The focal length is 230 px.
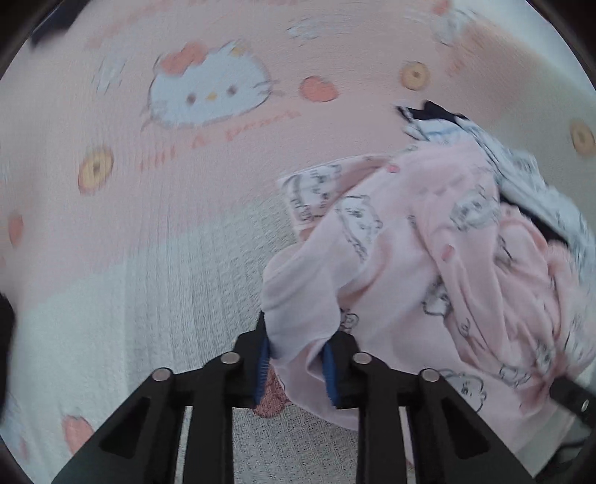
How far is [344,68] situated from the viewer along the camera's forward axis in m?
0.283

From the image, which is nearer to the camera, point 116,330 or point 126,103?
point 116,330

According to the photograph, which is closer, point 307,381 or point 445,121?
point 307,381

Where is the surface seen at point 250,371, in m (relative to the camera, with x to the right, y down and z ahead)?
(-0.016, 0.042, 0.072)

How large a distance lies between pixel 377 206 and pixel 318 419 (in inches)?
4.77

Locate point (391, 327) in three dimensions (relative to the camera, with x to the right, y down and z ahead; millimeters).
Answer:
(48, 37, 102)

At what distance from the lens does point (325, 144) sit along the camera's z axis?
0.219 metres

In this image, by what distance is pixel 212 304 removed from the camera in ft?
0.444

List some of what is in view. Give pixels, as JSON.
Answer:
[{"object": "pink trousers", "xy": [391, 261]}]

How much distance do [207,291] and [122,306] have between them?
0.252 ft

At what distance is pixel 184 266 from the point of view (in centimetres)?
15.2

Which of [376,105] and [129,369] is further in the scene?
[376,105]

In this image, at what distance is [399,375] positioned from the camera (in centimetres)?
6.6

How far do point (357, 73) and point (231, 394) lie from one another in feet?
1.435

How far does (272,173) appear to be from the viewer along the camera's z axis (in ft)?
0.654

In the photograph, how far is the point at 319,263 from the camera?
0.318 feet

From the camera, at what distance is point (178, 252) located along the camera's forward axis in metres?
0.159

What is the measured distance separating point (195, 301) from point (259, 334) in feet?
0.223
